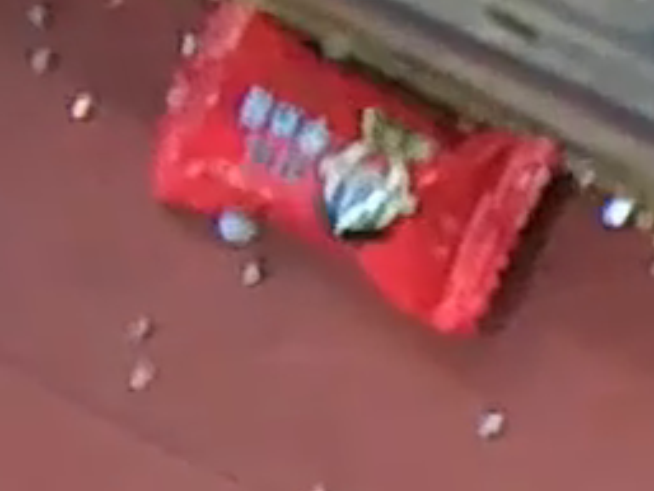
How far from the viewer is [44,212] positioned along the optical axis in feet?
0.84

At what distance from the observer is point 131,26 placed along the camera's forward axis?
0.853ft

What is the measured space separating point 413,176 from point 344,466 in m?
0.04

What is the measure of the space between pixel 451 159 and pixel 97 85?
0.06 m

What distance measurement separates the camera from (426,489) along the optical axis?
24.6cm

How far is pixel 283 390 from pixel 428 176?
0.120 ft

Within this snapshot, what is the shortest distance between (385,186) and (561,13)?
0.04 meters

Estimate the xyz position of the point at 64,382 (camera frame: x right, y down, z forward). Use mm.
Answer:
(-33, 17, 253)

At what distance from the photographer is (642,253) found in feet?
0.79

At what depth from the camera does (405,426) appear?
24.7 centimetres

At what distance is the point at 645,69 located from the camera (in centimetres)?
19.9

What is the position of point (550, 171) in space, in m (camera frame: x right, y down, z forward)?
(0.027, -0.009, 0.235)

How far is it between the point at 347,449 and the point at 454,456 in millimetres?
14

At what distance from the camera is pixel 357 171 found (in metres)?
0.23

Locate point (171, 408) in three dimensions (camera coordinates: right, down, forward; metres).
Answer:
(-0.020, 0.021, 0.251)

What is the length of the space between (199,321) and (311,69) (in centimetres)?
3.6

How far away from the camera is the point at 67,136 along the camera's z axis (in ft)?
0.84

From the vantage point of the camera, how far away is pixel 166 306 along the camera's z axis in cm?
25.1
